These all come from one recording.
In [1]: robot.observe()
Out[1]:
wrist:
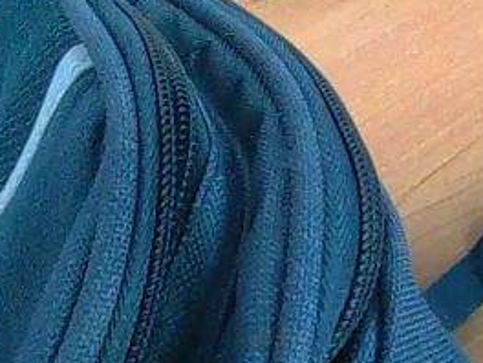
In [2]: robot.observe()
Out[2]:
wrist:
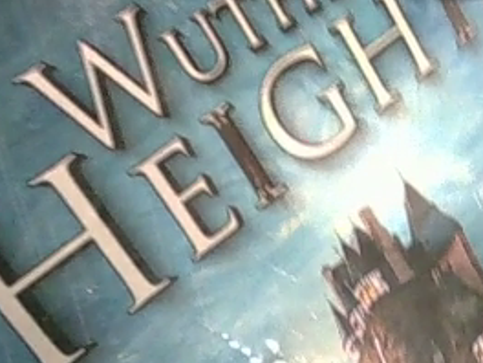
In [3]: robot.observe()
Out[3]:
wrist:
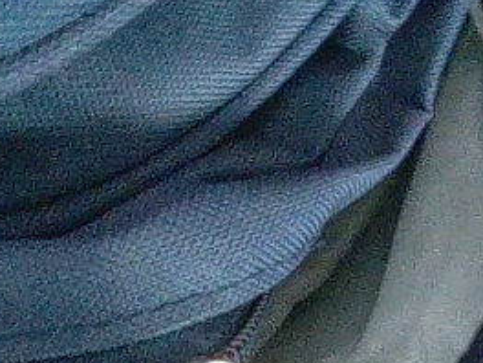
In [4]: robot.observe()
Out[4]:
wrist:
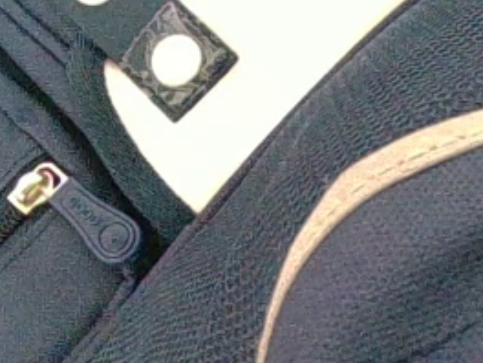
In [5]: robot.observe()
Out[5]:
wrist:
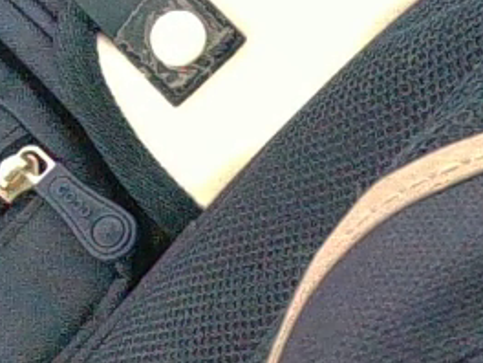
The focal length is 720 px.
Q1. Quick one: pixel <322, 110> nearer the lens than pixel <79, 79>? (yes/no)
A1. Yes.

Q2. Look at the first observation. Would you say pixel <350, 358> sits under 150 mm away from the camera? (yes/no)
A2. Yes.

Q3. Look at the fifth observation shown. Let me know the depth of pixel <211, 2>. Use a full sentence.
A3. Pixel <211, 2> has a depth from the camera of 197 mm.

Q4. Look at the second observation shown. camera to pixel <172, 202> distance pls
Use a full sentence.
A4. The depth at pixel <172, 202> is 112 mm.

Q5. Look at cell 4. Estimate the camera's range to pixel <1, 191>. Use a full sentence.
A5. The z-distance from the camera to pixel <1, 191> is 235 mm.

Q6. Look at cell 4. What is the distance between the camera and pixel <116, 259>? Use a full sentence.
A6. Pixel <116, 259> has a depth from the camera of 219 mm.

